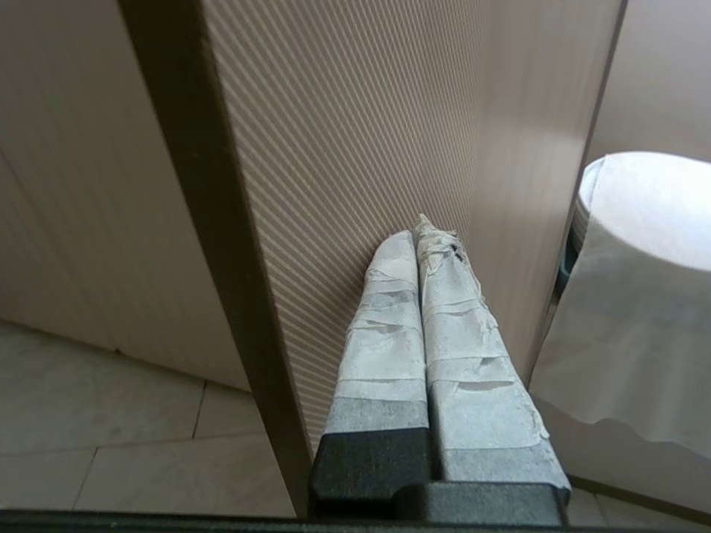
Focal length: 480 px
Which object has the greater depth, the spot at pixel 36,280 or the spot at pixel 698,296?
My answer is the spot at pixel 36,280.
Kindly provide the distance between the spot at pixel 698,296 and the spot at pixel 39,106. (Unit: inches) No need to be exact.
About 33in, straight-line.
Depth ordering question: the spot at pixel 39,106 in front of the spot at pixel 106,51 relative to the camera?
Nope
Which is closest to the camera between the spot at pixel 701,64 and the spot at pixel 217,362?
The spot at pixel 701,64, I think.
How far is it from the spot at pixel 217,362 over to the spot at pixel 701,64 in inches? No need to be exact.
That's roughly 37in.
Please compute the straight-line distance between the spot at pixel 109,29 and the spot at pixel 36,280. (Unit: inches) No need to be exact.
Best guess: 26in.
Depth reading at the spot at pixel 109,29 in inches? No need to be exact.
I'd estimate 21in.
